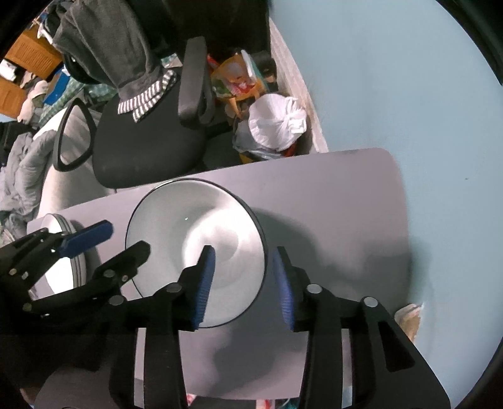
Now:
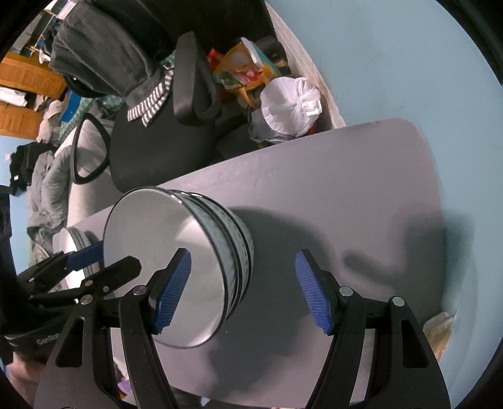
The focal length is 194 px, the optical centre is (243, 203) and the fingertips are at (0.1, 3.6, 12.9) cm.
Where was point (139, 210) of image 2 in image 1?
[167, 201]
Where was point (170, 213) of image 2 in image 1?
[194, 207]
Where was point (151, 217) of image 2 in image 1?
[175, 211]
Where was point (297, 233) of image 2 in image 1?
[293, 237]
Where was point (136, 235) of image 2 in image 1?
[156, 224]
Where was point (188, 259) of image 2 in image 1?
[214, 256]
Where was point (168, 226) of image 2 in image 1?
[187, 221]
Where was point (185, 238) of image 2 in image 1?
[201, 234]
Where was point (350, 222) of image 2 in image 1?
[334, 230]
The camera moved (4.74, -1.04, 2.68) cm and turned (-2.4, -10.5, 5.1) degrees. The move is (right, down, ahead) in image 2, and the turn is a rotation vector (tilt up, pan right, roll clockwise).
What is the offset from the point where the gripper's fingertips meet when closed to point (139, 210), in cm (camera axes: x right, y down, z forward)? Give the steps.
In image 1: (167, 201)
Lens distortion: too large to triangulate
Depth ≈ 13.7 cm
Right of the camera ≈ -8.2 cm
Down from the camera ≈ 0.5 cm
From the fingertips = (right, down, depth) - fingertips = (-8.2, 0.5, 13.7) - (0.1, 3.6, 12.9) = (-8.3, -3.1, 0.8) cm
Between the fingers? no
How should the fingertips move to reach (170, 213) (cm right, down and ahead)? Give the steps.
In image 1: (194, 207)
Lens distortion: small
Without the rotation = (194, 207) rotated by (2.4, 10.5, -5.1) degrees = (231, 202)
Disparity in x = 231 - 170 = 61 px
Pixels from centre = 231 - 243 = -12 px
Depth = (focal length · move right - pixels from centre · move ahead) / disparity = (194 · 4.74 - (-12) · 2.68) / 61 = (919.56 - (-32.16)) / 61 = 951.72 / 61 = 15.6 cm
Right of the camera ≈ -6.2 cm
Down from the camera ≈ 0.9 cm
From the fingertips = (right, down, depth) - fingertips = (-6.2, 0.9, 15.6) - (0.1, 3.6, 12.9) = (-6.3, -2.7, 2.7) cm
Between the fingers? no
